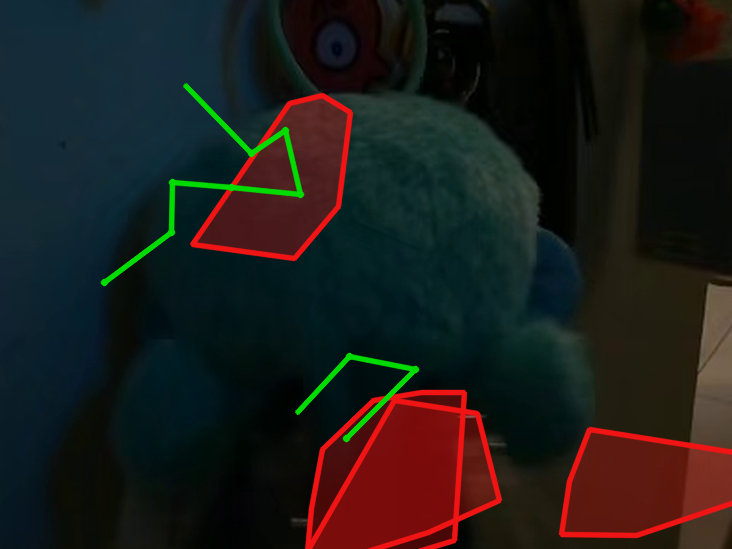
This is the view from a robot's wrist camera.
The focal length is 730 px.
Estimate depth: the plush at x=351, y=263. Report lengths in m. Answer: 0.105 metres
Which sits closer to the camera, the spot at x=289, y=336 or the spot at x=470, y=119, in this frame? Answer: the spot at x=289, y=336
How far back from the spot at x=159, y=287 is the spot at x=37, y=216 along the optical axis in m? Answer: 0.020 metres
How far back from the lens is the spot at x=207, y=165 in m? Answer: 0.115 metres
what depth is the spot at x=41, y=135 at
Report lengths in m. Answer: 0.131 metres
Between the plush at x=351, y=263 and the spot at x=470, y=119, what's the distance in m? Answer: 0.041 metres
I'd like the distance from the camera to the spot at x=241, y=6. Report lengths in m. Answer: 0.166 metres
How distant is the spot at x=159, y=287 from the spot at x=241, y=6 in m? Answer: 0.083 metres
